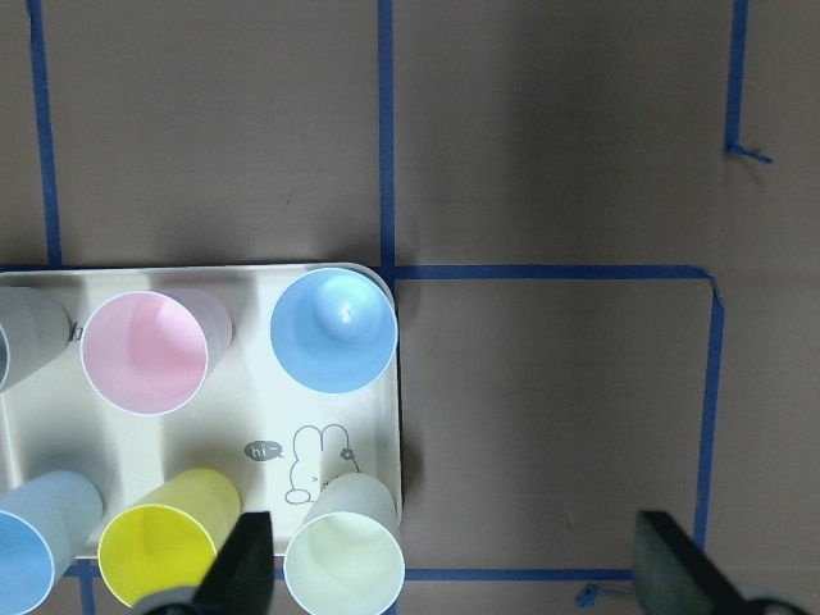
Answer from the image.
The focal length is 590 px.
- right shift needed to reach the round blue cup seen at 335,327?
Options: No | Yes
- No
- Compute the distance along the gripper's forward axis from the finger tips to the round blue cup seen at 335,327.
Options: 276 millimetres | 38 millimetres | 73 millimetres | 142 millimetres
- 276 millimetres
